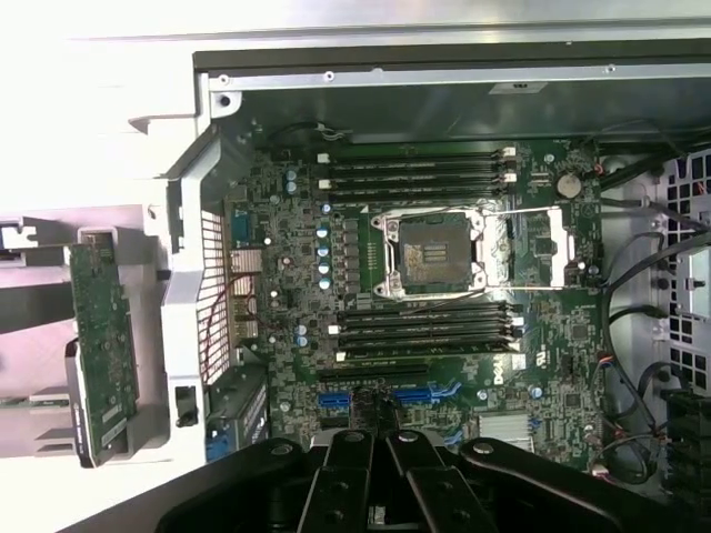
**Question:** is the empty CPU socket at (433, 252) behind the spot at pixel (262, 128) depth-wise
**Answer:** Yes

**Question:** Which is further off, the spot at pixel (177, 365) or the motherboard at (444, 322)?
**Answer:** The motherboard at (444, 322) is further.

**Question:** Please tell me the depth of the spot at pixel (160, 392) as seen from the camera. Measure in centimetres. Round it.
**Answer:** Maybe 37cm.

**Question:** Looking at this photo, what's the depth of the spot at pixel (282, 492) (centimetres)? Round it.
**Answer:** I'd say 10cm.

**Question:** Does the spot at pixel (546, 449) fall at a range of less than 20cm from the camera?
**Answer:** No

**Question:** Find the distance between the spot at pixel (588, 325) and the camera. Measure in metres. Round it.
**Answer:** 0.37m, roughly.

